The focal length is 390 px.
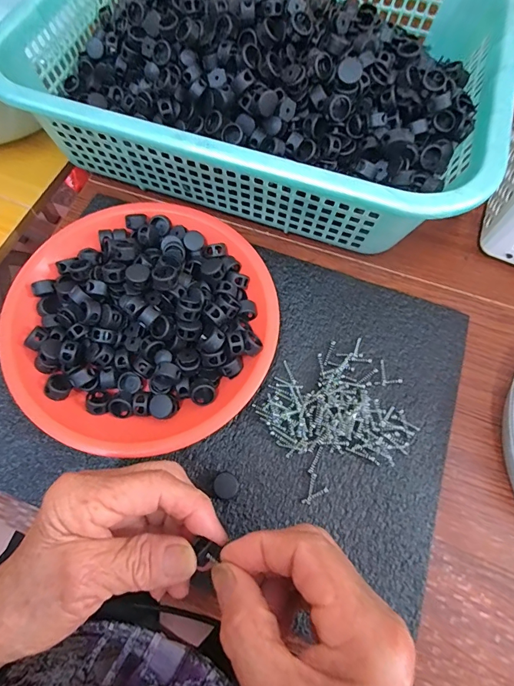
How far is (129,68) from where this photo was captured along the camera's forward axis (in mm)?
318

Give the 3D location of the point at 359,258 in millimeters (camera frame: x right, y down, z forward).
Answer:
(88, -76, 348)

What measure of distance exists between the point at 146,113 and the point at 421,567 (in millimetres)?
378

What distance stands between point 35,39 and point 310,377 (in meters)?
0.36

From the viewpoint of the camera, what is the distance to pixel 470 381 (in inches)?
12.48

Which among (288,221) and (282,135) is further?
(288,221)

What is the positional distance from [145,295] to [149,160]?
0.12 metres

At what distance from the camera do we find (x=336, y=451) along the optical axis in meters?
0.28

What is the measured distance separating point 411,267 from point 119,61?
0.31 m

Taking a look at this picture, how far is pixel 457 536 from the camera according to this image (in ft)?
0.90

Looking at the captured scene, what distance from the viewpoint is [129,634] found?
0.31 meters

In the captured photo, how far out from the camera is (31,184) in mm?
397

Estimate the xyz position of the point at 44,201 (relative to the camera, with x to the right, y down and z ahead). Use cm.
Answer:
(-23.5, -15.6, 40.0)

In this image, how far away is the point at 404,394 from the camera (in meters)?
0.30

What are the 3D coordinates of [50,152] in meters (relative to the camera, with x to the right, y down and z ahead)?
(-0.233, -0.214, 0.406)

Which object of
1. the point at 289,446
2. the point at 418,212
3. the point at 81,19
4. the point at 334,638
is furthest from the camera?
the point at 81,19

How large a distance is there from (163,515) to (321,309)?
0.623 feet

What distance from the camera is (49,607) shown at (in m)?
0.16

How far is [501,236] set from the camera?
331mm

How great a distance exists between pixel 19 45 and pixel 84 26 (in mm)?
83

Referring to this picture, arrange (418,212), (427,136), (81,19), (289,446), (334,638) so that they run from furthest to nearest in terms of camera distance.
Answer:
(81,19)
(427,136)
(289,446)
(418,212)
(334,638)

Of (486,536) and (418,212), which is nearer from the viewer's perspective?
(418,212)

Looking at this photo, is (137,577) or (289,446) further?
(289,446)
